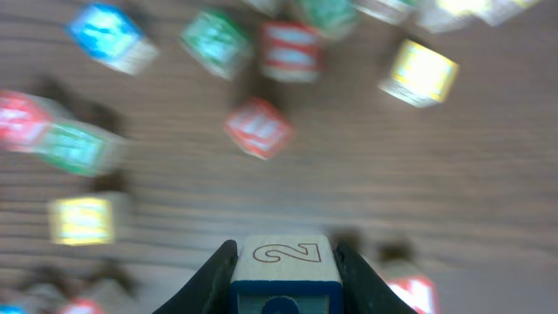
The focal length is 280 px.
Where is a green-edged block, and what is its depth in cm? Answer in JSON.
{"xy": [214, 38], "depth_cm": 18.7}
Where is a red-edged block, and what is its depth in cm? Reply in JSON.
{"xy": [258, 127], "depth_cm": 19.1}
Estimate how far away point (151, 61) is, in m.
0.216
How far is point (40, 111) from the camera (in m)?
0.190
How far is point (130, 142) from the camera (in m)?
0.217
